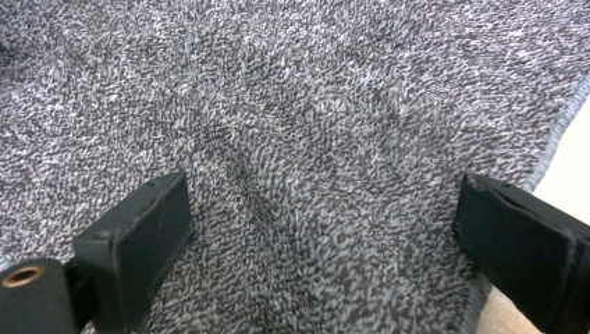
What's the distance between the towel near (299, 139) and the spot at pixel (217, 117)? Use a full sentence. From the towel near (299, 139) to the spot at pixel (217, 117) it is 2.9cm.
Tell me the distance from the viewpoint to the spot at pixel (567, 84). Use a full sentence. Looking through the camera, the spot at pixel (567, 84) is about 10.4cm away.
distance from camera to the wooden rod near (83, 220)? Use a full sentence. The camera can't see the wooden rod from here.
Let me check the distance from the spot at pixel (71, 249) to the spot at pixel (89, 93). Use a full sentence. The distance separating the spot at pixel (71, 249) and the spot at pixel (89, 93) is roughly 5.4cm.
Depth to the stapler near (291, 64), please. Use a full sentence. The camera can't see the stapler from here.
